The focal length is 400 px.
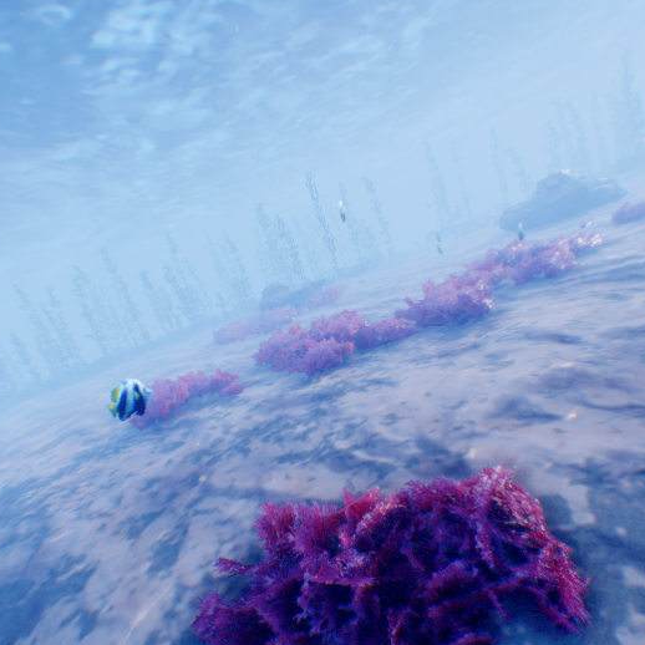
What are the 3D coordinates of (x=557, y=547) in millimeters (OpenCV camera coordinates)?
(1502, 1446, 2474)

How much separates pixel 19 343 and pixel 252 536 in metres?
32.1

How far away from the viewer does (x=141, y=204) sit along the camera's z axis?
3948 cm

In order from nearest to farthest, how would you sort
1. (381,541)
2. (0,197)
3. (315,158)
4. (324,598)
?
(324,598), (381,541), (0,197), (315,158)

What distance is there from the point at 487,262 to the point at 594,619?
998 centimetres

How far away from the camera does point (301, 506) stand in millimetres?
3050

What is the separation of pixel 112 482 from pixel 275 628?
182 inches

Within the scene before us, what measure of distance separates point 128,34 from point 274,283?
12.4m

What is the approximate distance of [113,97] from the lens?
2023 centimetres

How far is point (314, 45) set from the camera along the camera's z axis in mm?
22507

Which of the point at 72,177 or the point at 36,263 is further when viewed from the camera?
the point at 36,263

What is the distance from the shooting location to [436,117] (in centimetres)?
4894

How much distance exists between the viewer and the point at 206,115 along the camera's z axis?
2581cm

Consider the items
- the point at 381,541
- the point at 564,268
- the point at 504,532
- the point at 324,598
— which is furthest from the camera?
the point at 564,268

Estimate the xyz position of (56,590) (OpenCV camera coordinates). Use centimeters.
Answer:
(-280, 283, 397)

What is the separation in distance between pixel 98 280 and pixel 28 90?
69.8 metres

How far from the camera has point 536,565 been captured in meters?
2.20

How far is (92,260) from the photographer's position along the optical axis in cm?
5765

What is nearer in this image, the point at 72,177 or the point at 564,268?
the point at 564,268

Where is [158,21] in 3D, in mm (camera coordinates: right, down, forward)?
(-6425, -11690, 16373)

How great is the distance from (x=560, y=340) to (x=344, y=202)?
3012cm

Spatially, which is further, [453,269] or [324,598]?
[453,269]

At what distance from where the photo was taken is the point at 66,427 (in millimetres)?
11562
